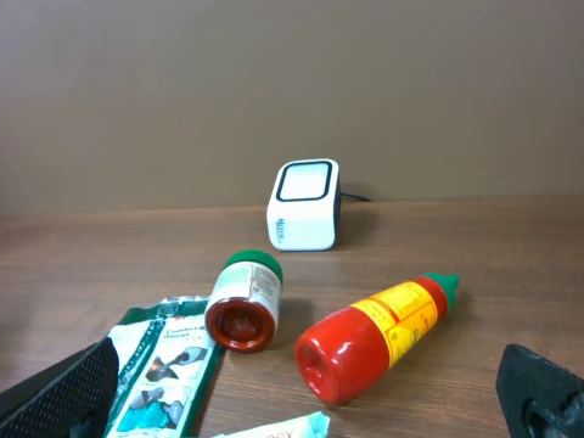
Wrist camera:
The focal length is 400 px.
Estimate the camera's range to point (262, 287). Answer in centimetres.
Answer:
about 35.5 cm
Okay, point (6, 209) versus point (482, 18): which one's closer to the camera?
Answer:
point (482, 18)
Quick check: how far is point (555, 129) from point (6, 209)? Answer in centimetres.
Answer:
about 106.2 cm
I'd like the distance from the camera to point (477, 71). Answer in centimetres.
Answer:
about 50.0 cm
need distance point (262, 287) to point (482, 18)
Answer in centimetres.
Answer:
about 41.9 cm
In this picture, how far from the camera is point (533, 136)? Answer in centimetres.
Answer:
about 51.7 cm
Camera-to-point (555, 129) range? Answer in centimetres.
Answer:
about 50.5 cm
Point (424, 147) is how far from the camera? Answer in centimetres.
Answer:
about 56.7 cm
